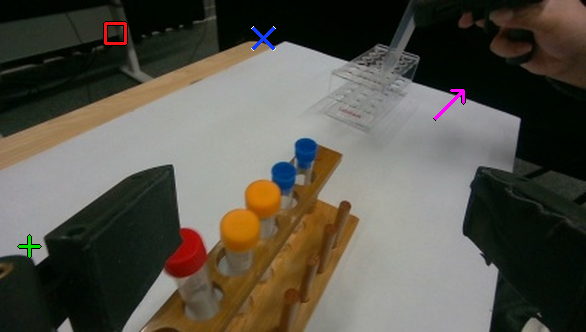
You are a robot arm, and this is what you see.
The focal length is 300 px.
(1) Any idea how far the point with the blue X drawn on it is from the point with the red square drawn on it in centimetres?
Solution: Somewhere around 82.5 cm.
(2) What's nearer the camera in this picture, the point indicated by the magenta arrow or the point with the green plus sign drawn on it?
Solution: That would be the point with the green plus sign drawn on it.
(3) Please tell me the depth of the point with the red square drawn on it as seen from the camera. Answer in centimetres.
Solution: Close to 163.3 cm.
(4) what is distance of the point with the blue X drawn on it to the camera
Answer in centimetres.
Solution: It's about 155.7 cm away.
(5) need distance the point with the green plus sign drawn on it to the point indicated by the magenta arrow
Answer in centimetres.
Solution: About 118.4 cm apart.
